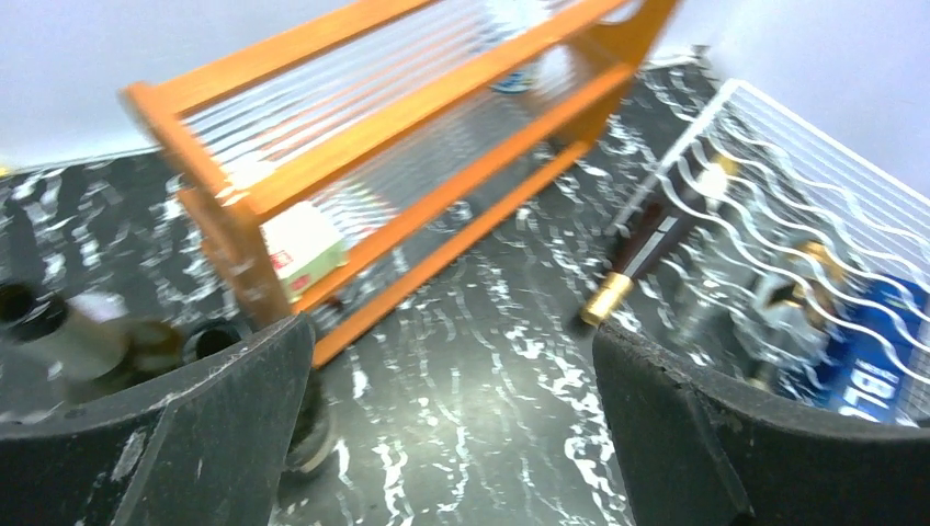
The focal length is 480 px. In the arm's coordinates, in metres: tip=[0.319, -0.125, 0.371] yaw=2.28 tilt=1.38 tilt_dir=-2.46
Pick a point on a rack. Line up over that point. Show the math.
Rack: pixel (318, 115)
Where the gripper would land: (389, 459)
Offset right in the image ≈ -0.068 m
Offset up in the image ≈ 0.156 m
Image right, in the arm's axes = (cos(yaw), sin(yaw)) = (cos(2.28), sin(2.28)) = (-0.651, 0.759)
Image up, in the arm's axes = (-sin(yaw), cos(yaw)) = (-0.759, -0.651)
Move = offset right × image right + offset up × image up = -0.068 × (-0.651, 0.759) + 0.156 × (-0.759, -0.651) = (-0.074, -0.153) m
New position = tip + move = (0.319, -0.125) + (-0.074, -0.153) = (0.245, -0.278) m
Length of the move = √((-0.074)² + (-0.153)²) = 0.170 m
Lined up before moving (within 0.02 m)? 0.170 ≥ 0.02, so no
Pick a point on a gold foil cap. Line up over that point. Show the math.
Gold foil cap: pixel (614, 289)
Where the gripper would land: (389, 459)
Offset right in the image ≈ 0.237 m
Offset up in the image ≈ 0.179 m
Image right, in the arm's axes = (cos(yaw), sin(yaw)) = (cos(2.28), sin(2.28)) = (-0.651, 0.759)
Image up, in the arm's axes = (-sin(yaw), cos(yaw)) = (-0.759, -0.651)
Move = offset right × image right + offset up × image up = 0.237 × (-0.651, 0.759) + 0.179 × (-0.759, -0.651) = (-0.290, 0.063) m
New position = tip + move = (0.319, -0.125) + (-0.290, 0.063) = (0.029, -0.062) m
Length of the move = √((-0.290)² + 0.063²) = 0.297 m
Lined up before moving (within 0.02 m)? 0.297 ≥ 0.02, so no
